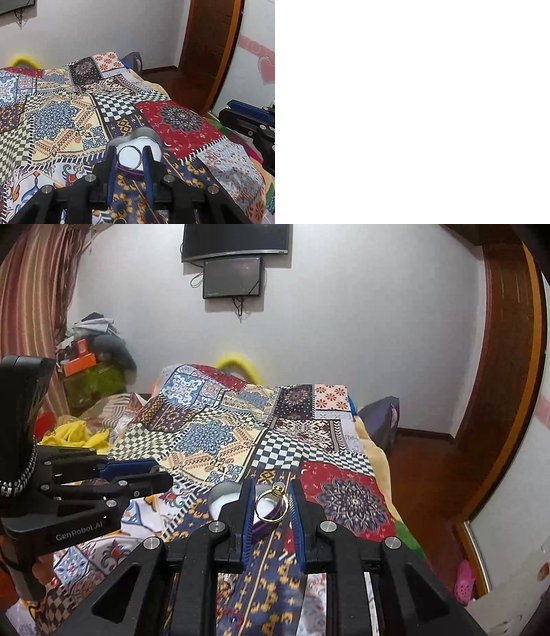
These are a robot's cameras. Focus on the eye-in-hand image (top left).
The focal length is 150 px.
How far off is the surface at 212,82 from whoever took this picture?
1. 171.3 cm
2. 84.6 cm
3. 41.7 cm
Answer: 1
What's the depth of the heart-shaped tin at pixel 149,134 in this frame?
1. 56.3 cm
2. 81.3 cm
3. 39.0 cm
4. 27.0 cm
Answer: 4
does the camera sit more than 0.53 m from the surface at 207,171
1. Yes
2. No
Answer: 2
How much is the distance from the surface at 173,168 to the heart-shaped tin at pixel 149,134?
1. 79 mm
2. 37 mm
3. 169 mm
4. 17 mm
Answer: 1
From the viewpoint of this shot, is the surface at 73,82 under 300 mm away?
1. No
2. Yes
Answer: 1
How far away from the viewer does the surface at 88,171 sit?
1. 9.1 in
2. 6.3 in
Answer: 1
